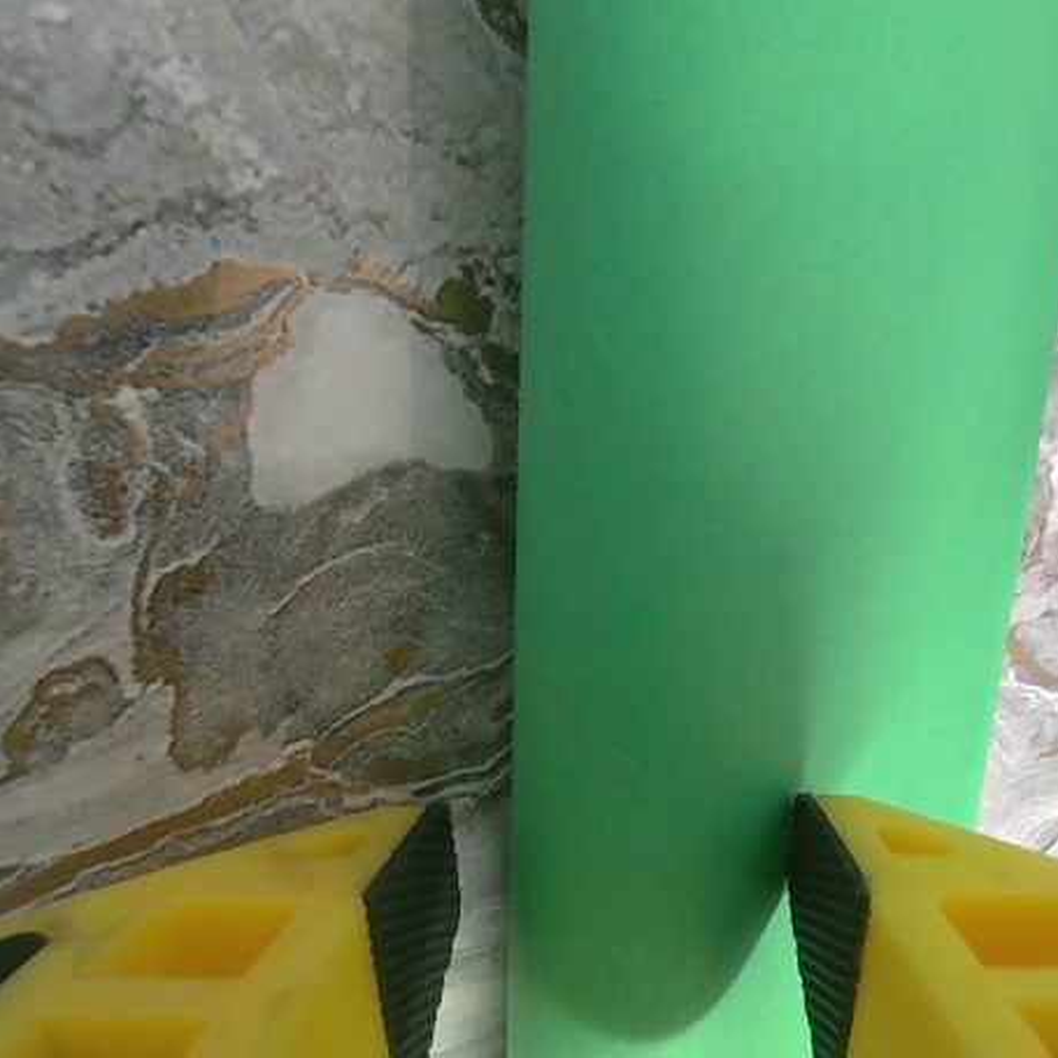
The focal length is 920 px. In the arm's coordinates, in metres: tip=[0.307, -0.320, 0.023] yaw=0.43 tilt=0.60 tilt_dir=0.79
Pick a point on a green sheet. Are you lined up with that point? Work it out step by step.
Green sheet: pixel (808, 149)
Going straight down, the gripper lands at: (617, 844)
Offset right in the picture ≈ 0.015 m
Offset up in the picture ≈ 0.067 m
Picture right, in the arm's axes = (cos(yaw), sin(yaw)) = (cos(0.43), sin(0.43)) = (0.909, 0.417)
Picture up, in the arm's axes = (-sin(yaw), cos(yaw)) = (-0.417, 0.909)
Move = offset right × picture right + offset up × picture up = 0.015 × (0.909, 0.417) + 0.067 × (-0.417, 0.909) = (-0.014, 0.067) m
Target = tip + move = (0.307, -0.320) + (-0.014, 0.067) = (0.293, -0.253) m
Length of the move = √((-0.014)² + 0.067²) = 0.068 m
Lined up (within 0.02 m)? 0.068 ≥ 0.02, so no
